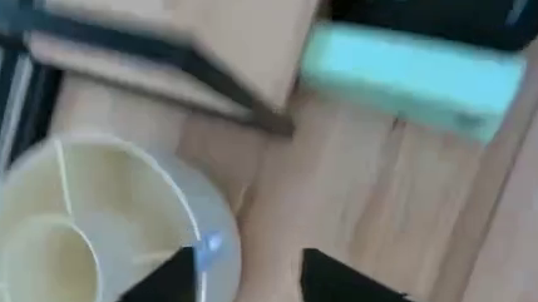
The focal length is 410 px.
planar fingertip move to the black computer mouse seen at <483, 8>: Right by 142 mm, then up by 80 mm.
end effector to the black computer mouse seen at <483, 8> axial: 155 mm.
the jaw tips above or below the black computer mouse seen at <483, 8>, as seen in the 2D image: Below.
